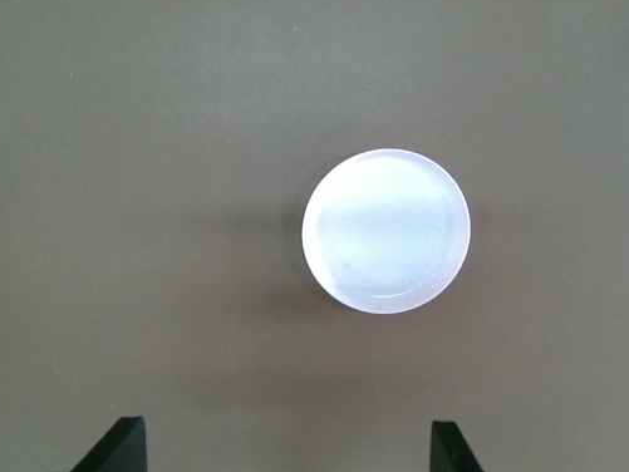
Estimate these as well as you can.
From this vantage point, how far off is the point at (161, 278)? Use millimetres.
The camera is 566 millimetres from the point at (161, 278).
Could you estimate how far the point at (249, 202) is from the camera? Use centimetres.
Close to 54.6 centimetres.
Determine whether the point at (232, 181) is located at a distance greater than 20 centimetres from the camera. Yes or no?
yes
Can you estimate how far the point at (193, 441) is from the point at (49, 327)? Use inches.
About 8.9 inches apart.
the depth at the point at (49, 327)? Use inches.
Looks like 22.9 inches.
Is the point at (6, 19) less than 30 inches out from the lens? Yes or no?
yes
